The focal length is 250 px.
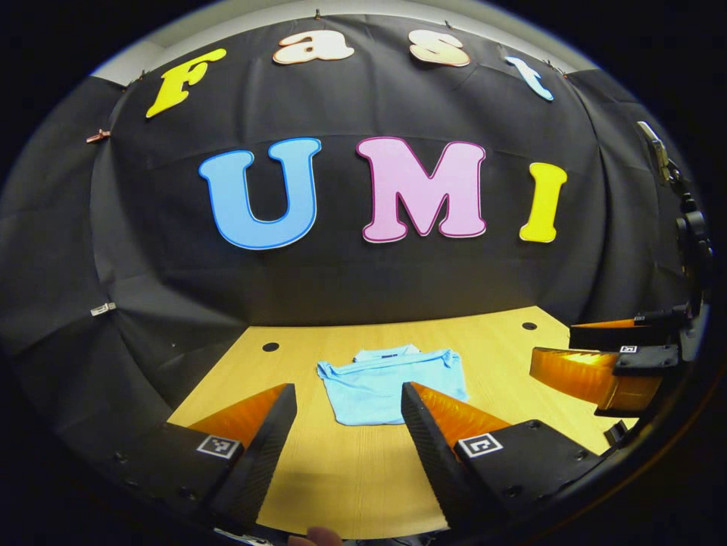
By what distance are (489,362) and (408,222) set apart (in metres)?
0.46

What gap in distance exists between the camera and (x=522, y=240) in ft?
2.19

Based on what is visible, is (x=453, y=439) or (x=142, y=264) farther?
(x=142, y=264)

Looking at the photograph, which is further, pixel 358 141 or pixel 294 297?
pixel 294 297

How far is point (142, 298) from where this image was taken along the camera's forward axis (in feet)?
1.74

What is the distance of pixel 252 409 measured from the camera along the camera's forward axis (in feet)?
0.32

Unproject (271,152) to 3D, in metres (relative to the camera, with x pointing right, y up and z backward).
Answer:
(-0.233, 0.361, -0.528)

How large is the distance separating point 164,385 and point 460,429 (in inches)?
36.24

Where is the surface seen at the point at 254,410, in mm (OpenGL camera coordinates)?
(-55, -80, -97)

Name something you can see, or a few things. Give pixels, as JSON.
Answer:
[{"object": "wooden desk", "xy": [357, 470]}]

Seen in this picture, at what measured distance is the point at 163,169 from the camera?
18.88 inches

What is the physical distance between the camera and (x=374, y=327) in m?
0.76

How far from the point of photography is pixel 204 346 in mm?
685

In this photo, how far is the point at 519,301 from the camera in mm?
752

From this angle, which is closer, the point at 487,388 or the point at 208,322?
the point at 487,388

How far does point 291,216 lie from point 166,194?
0.42 meters

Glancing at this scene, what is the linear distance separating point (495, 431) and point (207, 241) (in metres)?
0.74

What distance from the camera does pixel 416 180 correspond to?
1.930 ft
